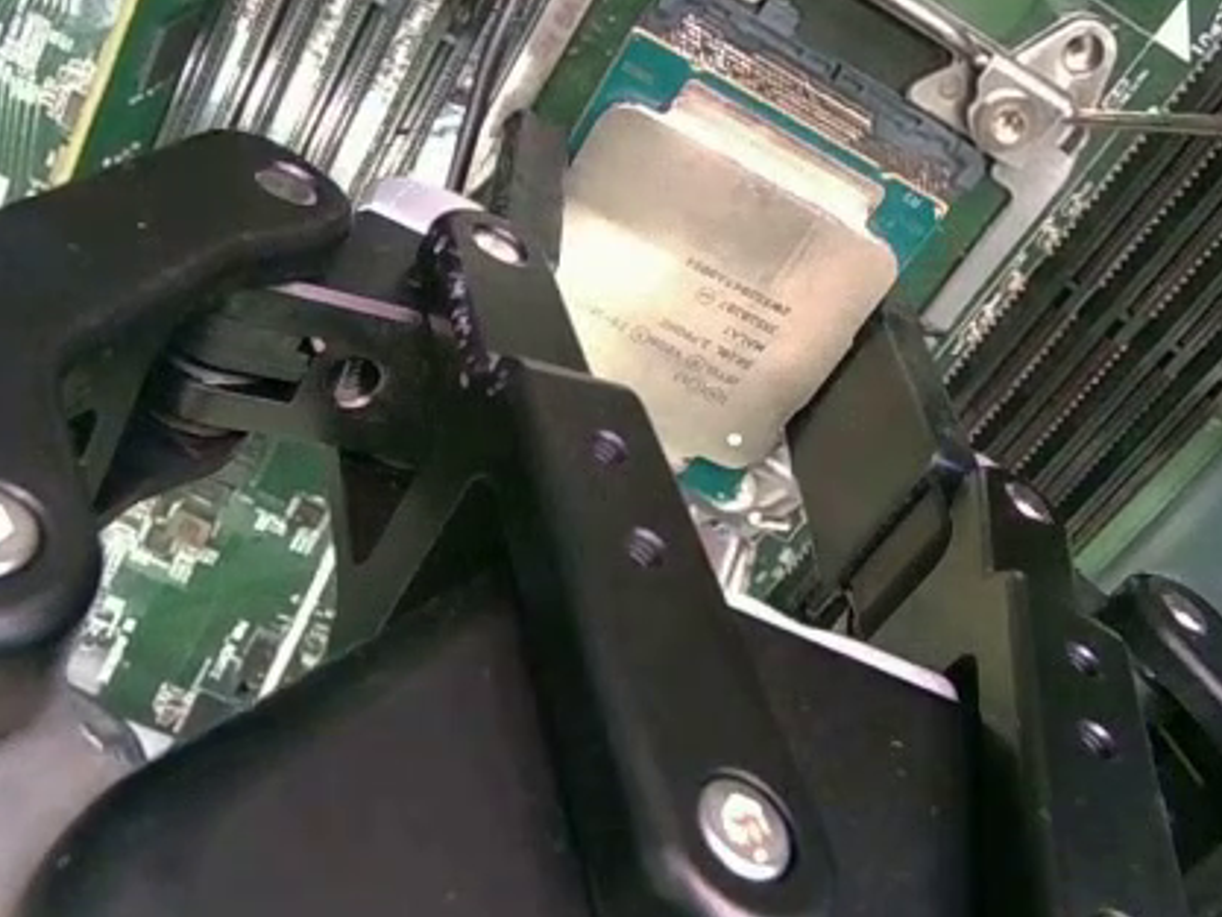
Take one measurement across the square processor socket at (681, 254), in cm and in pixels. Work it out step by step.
Actual size ≈ 4.2 cm
Endpoints: (568, 173), (835, 364)
Size in pixels = √((835 − 568)² + (364 − 173)²) = 328 px
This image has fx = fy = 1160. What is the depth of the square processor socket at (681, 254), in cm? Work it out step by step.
Depth = focal length × actual size ÷ size in pixels = 1160 × 4.2 ÷ 328 = 14.9 cm
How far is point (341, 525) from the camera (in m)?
0.106
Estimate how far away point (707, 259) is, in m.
0.143
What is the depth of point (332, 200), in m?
0.106
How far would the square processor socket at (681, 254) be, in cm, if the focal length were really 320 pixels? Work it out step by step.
Depth = focal length × actual size ÷ size in pixels = 320 × 4.2 ÷ 328 = 4.1 cm
